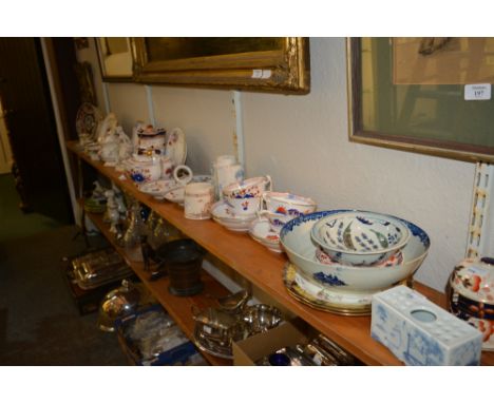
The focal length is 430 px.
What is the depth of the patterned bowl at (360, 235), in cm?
75.0
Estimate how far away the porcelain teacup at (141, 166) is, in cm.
149.1
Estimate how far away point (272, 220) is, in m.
0.926
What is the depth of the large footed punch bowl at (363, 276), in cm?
66.1
